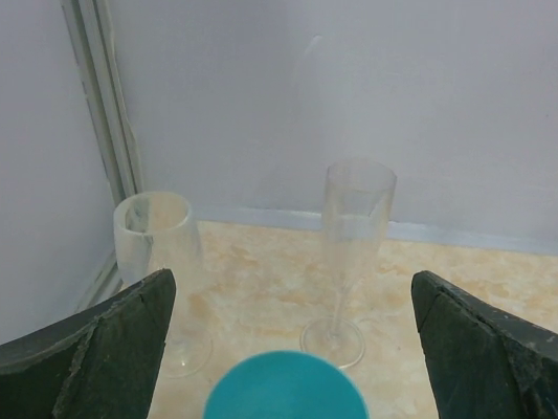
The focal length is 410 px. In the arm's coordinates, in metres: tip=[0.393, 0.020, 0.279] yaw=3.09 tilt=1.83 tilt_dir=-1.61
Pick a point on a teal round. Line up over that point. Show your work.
Teal round: at (287, 417)
Where the gripper would land: below the image
Error right in the image ≈ 0.001 m
Error up in the image ≈ 0.030 m
Image right, in the arm's axes = (cos(yaw), sin(yaw)) = (cos(3.09), sin(3.09)) = (-0.999, 0.052)
Image up, in the arm's axes = (-sin(yaw), cos(yaw)) = (-0.052, -0.999)
Move = error right × image right + error up × image up = 0.001 × (-0.999, 0.052) + 0.030 × (-0.052, -0.999) = (-0.003, -0.030) m
New position = tip + move = (0.393, 0.020) + (-0.003, -0.030) = (0.390, -0.010) m
Length of the move = √((-0.003)² + (-0.030)²) = 0.030 m
Lined up before moving (within 0.02 m)? 0.030 ≥ 0.02, so no
